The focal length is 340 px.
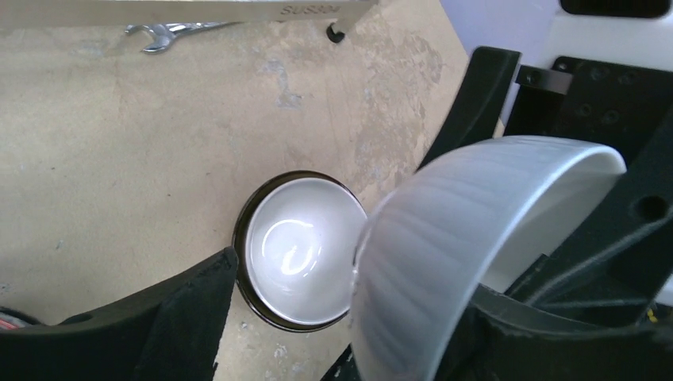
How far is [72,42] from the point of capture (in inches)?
10.40

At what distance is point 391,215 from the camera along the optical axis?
0.340ft

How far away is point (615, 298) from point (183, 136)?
0.31 meters

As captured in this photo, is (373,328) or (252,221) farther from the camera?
(252,221)

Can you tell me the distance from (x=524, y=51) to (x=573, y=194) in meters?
0.52

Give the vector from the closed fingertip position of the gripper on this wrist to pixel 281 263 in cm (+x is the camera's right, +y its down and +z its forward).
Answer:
(-4.7, 3.8, 16.3)

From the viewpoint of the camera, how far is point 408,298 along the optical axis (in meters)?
0.08

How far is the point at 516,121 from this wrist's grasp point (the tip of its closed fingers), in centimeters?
12.5

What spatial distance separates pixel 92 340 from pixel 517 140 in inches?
4.60

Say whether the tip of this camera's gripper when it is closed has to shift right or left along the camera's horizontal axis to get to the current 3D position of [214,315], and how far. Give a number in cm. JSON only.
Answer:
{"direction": "left", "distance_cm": 3.7}

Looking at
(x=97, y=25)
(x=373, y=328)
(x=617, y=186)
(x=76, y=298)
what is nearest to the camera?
(x=373, y=328)

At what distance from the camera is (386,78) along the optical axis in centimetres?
45.2

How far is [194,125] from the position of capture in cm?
30.7

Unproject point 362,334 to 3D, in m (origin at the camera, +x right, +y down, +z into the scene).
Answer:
(0.006, 0.040, 0.096)

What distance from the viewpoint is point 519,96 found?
0.18 meters

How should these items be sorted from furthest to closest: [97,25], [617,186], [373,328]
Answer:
1. [97,25]
2. [617,186]
3. [373,328]

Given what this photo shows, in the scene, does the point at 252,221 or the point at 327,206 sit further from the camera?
the point at 327,206

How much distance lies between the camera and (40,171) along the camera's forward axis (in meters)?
0.24

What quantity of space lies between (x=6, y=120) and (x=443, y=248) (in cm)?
30.8

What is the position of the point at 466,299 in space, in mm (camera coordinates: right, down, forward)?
(27, 23, 73)

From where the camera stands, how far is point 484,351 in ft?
0.24

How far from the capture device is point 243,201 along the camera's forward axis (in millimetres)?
320

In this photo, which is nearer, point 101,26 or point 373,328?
point 373,328

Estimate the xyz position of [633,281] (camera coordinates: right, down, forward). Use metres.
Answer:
(0.097, 0.029, 0.112)

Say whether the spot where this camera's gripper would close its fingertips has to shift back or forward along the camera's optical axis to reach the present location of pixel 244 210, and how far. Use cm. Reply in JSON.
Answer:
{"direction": "forward", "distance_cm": 10.4}

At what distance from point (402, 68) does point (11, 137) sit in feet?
1.36

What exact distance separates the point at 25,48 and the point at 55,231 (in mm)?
136
